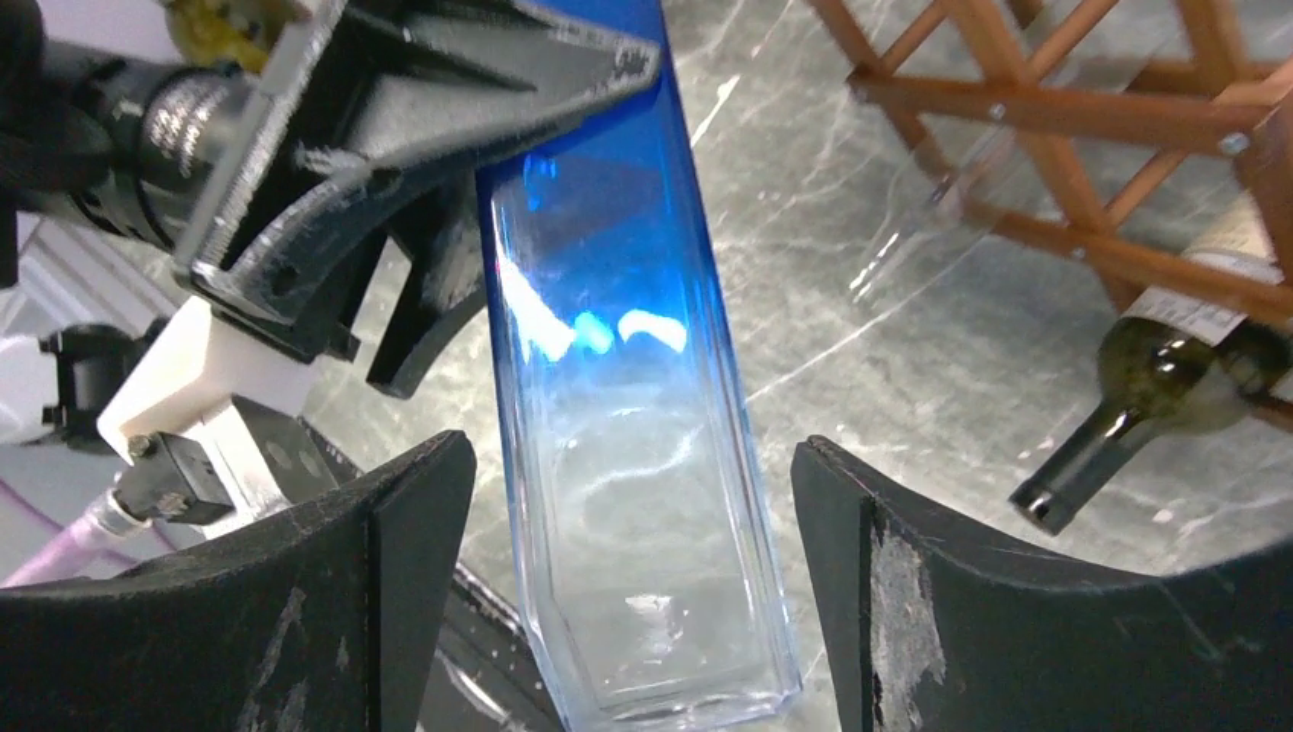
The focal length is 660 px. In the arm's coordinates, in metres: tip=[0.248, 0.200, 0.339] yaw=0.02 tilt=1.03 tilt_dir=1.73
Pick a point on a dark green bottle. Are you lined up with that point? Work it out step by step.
Dark green bottle: at (1151, 389)
Where the gripper would land, going straight down: (639, 446)
Error right in the image ≈ 0.212 m
Error up in the image ≈ 0.032 m
Image right, in the arm's axes = (cos(yaw), sin(yaw)) = (cos(0.02), sin(0.02)) = (1.000, 0.020)
Image up, in the arm's axes = (-sin(yaw), cos(yaw)) = (-0.020, 1.000)
Move = error right * image right + error up * image up = 0.212 * (1.000, 0.020) + 0.032 * (-0.020, 1.000) = (0.211, 0.036) m
Goal = tip + move = (0.248, 0.200) + (0.211, 0.036) = (0.459, 0.236) m
Distance to move = sqrt(0.211^2 + 0.036^2) = 0.214 m
Lined up (within 0.02 m)? 0.214 >= 0.02, so no
